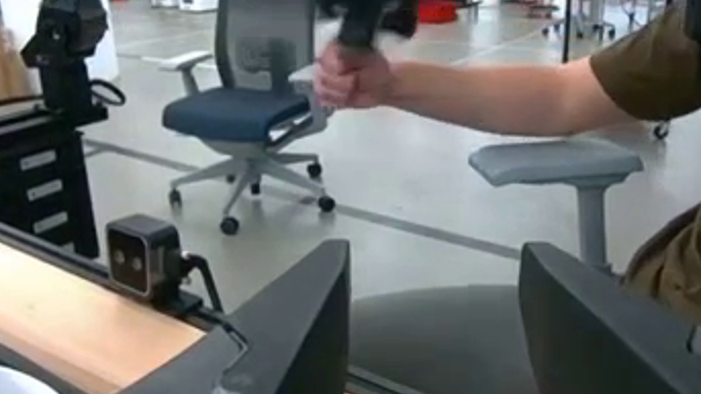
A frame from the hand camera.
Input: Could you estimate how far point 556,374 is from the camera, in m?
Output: 0.089 m
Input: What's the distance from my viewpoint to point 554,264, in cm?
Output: 9.3 cm
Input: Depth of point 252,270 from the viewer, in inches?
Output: 81.5 in
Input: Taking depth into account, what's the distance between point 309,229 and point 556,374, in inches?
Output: 88.3 in
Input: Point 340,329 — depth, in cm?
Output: 9.1 cm
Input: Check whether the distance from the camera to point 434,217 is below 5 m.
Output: yes
